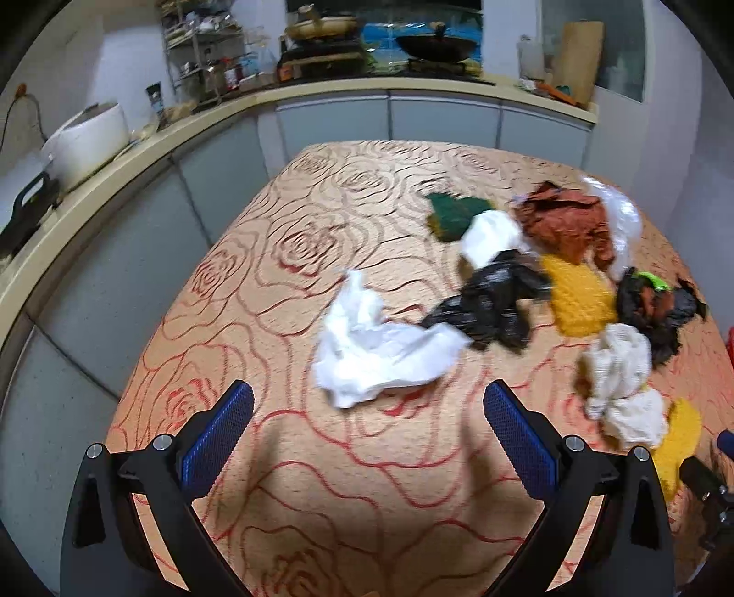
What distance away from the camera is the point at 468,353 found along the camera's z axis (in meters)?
0.17

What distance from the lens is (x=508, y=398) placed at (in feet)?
0.30

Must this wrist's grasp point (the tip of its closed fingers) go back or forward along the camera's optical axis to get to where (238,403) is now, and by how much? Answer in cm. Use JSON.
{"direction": "back", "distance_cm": 3.6}

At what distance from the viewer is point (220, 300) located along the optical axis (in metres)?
0.22

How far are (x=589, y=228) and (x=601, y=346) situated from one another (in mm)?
107

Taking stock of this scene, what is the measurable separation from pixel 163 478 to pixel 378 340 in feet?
0.38

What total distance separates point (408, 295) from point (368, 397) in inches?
3.66

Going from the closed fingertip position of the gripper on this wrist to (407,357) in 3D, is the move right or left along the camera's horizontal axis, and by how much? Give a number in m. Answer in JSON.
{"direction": "right", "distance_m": 0.020}

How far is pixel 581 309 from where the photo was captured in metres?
0.17

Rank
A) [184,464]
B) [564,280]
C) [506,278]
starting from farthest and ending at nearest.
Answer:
[564,280], [506,278], [184,464]

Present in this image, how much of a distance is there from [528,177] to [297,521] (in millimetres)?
482

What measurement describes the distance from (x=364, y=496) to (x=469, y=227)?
221mm

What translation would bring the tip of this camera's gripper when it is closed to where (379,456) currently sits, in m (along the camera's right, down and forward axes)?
(0.007, 0.044, 0.003)

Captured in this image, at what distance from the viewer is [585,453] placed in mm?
56

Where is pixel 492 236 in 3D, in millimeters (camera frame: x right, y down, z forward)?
(95, -52, 197)

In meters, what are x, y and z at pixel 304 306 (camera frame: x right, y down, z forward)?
(-0.046, 0.001, 0.206)

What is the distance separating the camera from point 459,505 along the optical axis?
0.366 ft

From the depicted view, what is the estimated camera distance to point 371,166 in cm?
37.8

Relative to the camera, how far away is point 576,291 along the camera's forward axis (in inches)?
6.85

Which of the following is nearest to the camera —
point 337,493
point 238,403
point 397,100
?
point 238,403

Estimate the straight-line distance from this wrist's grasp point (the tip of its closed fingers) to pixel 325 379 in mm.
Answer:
23

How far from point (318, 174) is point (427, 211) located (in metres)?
0.18

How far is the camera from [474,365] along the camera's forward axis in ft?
0.54

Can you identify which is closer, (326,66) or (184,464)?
(184,464)

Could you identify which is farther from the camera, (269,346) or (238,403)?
(269,346)

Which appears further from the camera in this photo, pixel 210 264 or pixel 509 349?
pixel 210 264

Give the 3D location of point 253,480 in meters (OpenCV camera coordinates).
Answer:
(-0.062, 0.096, 0.125)
